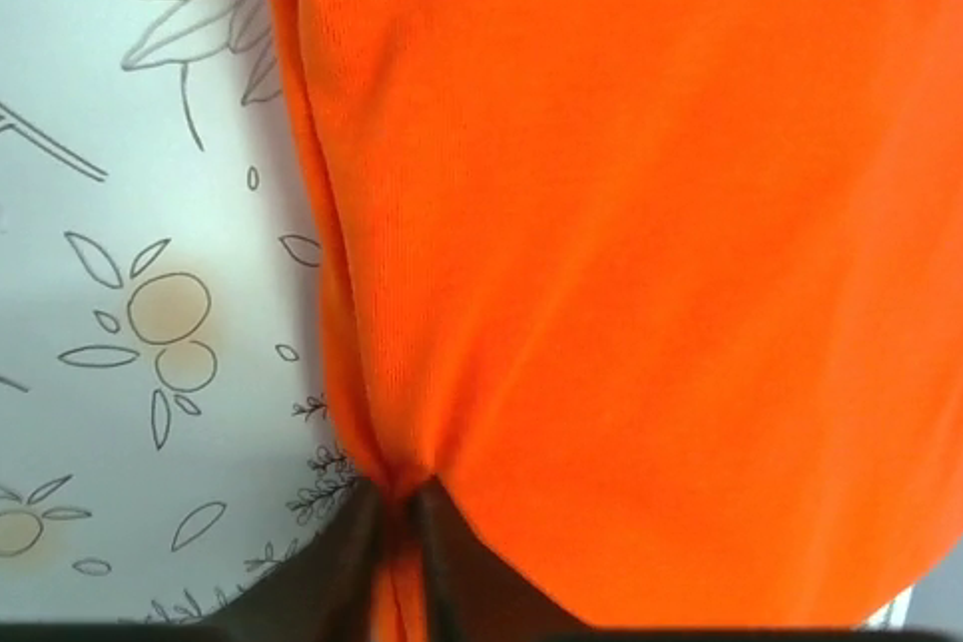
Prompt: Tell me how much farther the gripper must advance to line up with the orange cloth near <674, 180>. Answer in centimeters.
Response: 5.5 cm

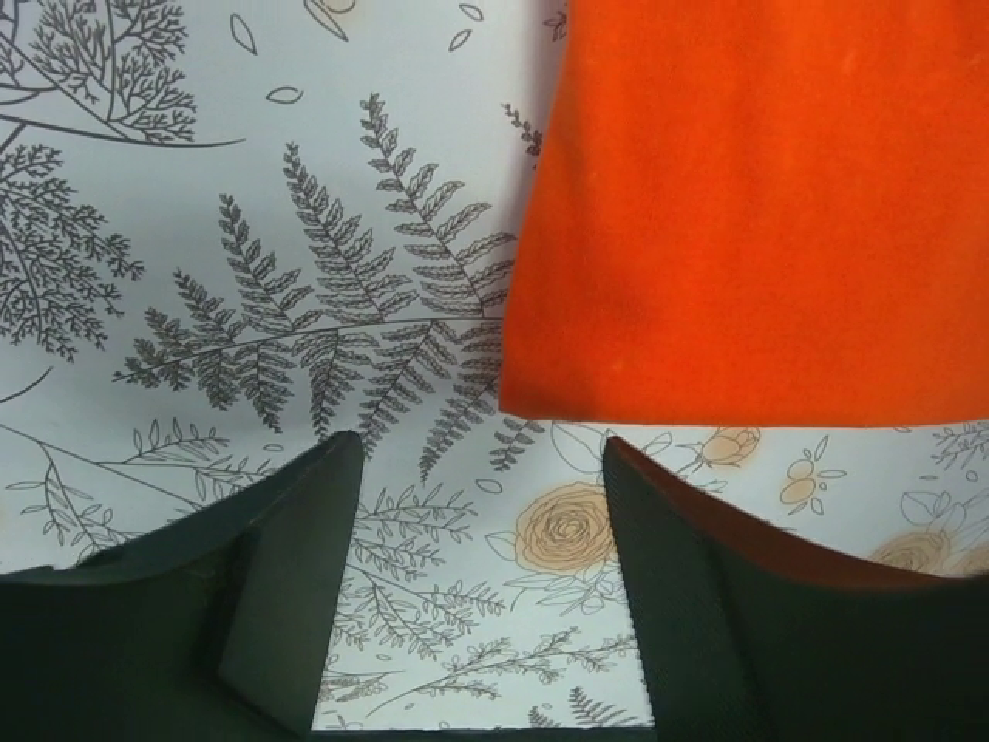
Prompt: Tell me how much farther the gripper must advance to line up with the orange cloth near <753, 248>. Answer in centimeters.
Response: 3.0 cm

